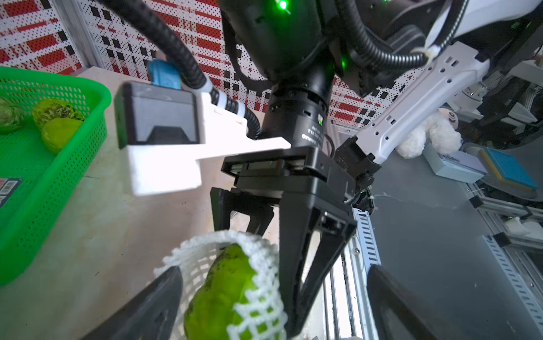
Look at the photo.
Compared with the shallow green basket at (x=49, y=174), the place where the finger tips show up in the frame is lower.
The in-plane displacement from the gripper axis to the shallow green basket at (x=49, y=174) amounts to 12.2 inches to the left and 1.5 inches down.
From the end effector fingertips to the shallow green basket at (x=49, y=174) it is 14.0 inches.
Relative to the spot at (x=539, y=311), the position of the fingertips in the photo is higher.
